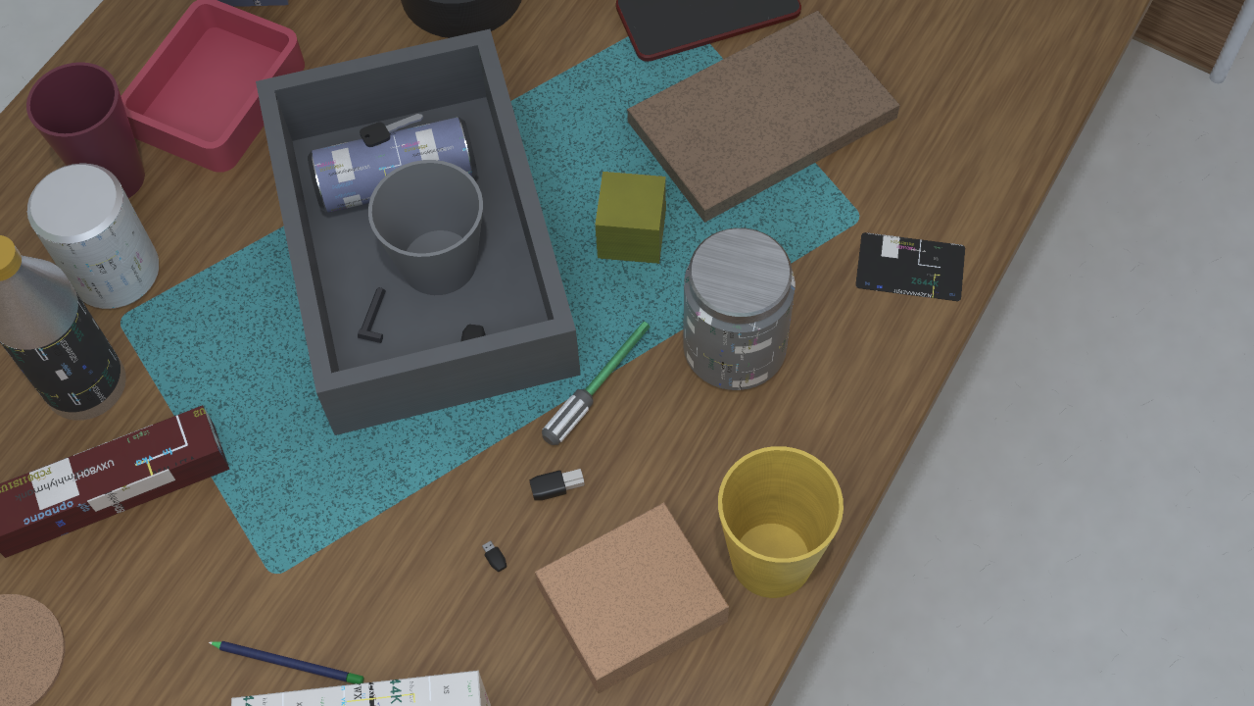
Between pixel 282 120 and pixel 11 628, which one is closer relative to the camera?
pixel 11 628

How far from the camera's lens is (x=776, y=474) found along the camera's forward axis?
3.860ft

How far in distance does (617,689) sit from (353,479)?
265 millimetres

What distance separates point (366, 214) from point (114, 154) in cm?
20.9

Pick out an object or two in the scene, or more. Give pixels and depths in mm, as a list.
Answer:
- card [910,267]: 1343 mm
- can [93,234]: 1250 mm

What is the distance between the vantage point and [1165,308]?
6.936ft

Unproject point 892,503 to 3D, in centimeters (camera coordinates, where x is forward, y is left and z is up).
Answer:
(199.6, -32.5, -18.4)

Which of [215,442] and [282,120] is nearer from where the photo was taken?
[215,442]

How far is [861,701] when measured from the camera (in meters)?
1.883

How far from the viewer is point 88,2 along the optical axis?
7.858ft

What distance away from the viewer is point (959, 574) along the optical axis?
76.85 inches

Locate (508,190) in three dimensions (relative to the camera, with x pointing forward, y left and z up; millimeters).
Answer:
(1384, 100, 138)

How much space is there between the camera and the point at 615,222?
1310 mm

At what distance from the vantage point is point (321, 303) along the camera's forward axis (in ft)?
4.259

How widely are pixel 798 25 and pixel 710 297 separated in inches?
14.09

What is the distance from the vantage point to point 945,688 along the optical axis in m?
1.887

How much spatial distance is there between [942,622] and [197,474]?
39.21 inches
